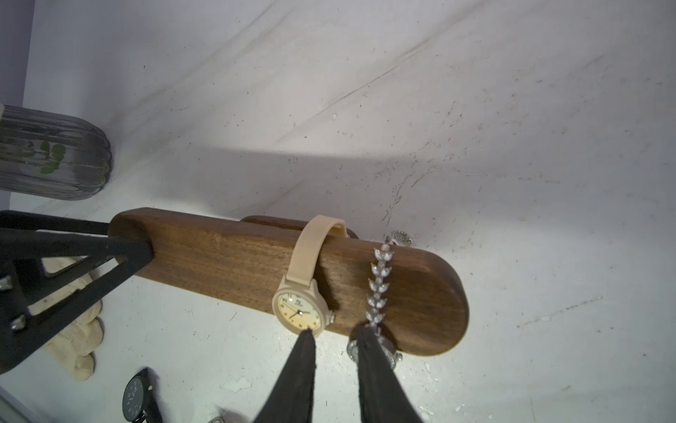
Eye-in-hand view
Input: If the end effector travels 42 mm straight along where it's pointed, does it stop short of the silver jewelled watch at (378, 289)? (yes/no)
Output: no
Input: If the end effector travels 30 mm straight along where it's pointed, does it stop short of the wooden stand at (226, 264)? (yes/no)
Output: yes
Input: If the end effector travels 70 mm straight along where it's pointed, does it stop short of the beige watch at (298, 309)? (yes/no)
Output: no
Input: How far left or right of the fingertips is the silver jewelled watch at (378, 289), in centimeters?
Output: Estimate: 2.1 cm right.
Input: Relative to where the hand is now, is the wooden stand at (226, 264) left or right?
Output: Left, I think.
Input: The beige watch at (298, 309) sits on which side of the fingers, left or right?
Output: It's left for the beige watch at (298, 309).
